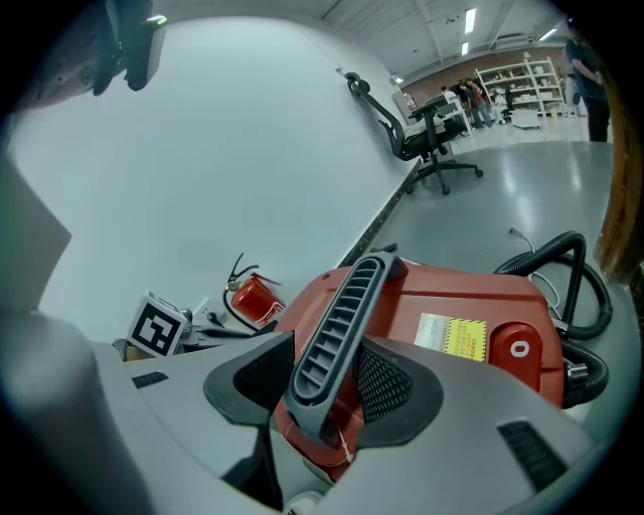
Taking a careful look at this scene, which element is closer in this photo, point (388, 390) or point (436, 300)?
point (388, 390)

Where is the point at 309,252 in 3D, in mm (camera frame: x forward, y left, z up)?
(737, 71, 27)

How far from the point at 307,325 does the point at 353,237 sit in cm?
81.7

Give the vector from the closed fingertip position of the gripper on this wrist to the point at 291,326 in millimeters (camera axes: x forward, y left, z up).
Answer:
(48, 28, -21)

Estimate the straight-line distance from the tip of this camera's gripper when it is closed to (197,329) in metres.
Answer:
0.24

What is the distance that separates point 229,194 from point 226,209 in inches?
2.44

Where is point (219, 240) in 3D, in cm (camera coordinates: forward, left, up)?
(49.9, 38.8, 6.6)

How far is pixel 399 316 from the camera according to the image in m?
0.11

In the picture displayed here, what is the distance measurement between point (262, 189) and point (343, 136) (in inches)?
27.45

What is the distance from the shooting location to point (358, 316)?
94mm

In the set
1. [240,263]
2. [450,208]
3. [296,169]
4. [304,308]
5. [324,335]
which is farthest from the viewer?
[450,208]

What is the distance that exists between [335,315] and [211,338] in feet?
0.76

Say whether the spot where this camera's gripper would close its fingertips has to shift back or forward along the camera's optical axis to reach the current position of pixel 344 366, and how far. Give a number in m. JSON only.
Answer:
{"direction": "back", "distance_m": 0.031}

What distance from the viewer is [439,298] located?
96 millimetres

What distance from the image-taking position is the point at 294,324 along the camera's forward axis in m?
0.15

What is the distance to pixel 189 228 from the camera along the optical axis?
1.409 feet

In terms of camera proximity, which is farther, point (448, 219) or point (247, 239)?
point (448, 219)

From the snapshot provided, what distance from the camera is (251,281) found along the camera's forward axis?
0.48 metres

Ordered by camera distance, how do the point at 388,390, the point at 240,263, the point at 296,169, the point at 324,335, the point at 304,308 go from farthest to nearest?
the point at 296,169 → the point at 240,263 → the point at 304,308 → the point at 324,335 → the point at 388,390

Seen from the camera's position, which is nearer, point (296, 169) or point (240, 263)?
point (240, 263)

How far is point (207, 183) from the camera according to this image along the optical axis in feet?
1.48

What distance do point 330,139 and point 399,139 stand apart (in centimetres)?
55.0

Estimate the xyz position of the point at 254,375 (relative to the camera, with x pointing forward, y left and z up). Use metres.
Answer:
(0.062, 0.036, -0.060)

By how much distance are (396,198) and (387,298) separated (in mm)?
1362

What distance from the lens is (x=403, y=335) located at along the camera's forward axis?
0.10 metres

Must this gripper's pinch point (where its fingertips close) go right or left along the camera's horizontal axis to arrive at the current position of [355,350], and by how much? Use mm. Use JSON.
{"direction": "right", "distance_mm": 26}

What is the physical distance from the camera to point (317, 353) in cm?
8.9
